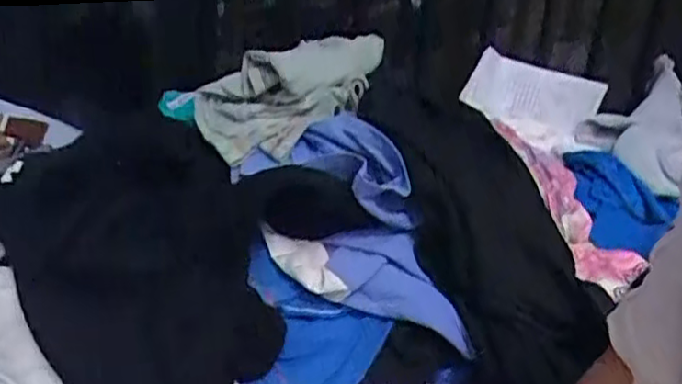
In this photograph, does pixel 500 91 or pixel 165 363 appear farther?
pixel 500 91

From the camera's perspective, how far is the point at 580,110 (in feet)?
3.554

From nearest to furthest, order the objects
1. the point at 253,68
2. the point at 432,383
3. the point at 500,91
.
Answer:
the point at 432,383, the point at 253,68, the point at 500,91

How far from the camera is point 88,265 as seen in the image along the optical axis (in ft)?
1.972

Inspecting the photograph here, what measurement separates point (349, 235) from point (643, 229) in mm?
412

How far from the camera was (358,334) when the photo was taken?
0.645 m

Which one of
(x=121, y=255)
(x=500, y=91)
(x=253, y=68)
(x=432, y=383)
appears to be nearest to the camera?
(x=121, y=255)

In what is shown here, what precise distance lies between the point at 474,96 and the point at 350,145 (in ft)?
1.277

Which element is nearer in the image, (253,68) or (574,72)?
(253,68)

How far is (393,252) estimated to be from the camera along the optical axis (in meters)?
0.640

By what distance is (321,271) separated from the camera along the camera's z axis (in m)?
0.639

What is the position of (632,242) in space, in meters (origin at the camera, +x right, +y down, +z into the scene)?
(0.348, 0.060, 0.810)

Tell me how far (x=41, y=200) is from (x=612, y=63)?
87.4 cm

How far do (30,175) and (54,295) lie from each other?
12.5cm

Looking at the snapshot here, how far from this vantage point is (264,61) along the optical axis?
2.362 ft

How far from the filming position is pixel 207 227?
0.632 metres

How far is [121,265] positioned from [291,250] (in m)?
0.158

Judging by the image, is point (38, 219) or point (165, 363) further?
point (38, 219)

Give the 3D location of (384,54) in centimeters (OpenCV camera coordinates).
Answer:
(5.6, -17.5, 86.4)

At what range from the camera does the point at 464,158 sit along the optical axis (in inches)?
27.95

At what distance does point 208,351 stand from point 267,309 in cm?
6.6

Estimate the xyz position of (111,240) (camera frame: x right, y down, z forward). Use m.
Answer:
(-0.200, 0.042, 0.594)

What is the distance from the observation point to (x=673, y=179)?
0.907m
